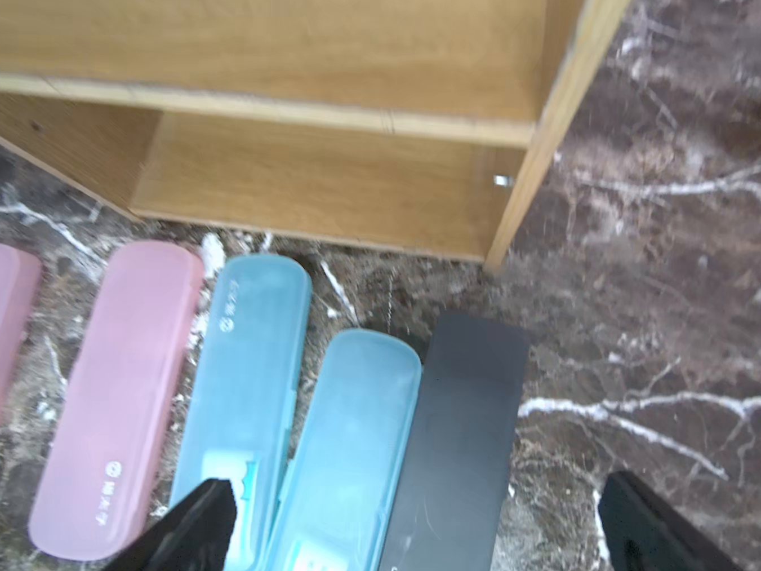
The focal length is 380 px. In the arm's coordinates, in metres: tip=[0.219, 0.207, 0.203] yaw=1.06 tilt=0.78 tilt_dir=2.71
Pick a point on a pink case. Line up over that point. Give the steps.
Pink case: at (90, 507)
Going straight down, the gripper lands at: (432, 447)
Gap right in the picture ~ -0.240 m
Gap up in the picture ~ -0.040 m
Picture right, in the arm's axes = (cos(yaw), sin(yaw)) = (cos(1.06), sin(1.06)) = (0.489, 0.872)
Picture up, in the arm's axes = (-sin(yaw), cos(yaw)) = (-0.872, 0.489)
Move = gap right * picture right + gap up * picture up = -0.240 * (0.489, 0.872) + (-0.040) * (-0.872, 0.489) = (-0.082, -0.229) m
Target = tip + move = (0.219, 0.207) + (-0.082, -0.229) = (0.137, -0.022) m
Length of the move = sqrt((-0.082)**2 + (-0.229)**2) = 0.243 m
Lined up before moving (within 0.02 m)? 0.243 >= 0.02, so no
